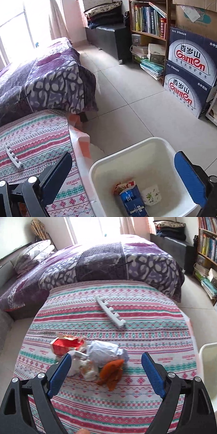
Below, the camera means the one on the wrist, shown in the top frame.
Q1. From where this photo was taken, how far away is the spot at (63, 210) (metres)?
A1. I'd say 0.213 metres.

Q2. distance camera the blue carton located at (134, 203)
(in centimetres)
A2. The blue carton located at (134, 203) sits about 34.1 centimetres away.

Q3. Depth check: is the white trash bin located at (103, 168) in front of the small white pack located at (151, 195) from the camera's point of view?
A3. Yes

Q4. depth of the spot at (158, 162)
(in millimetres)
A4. Roughly 359 millimetres.

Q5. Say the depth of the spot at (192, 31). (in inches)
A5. It's 18.3 inches away.

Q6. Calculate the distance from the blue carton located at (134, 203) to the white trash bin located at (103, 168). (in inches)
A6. Best guess: 7.9 inches.

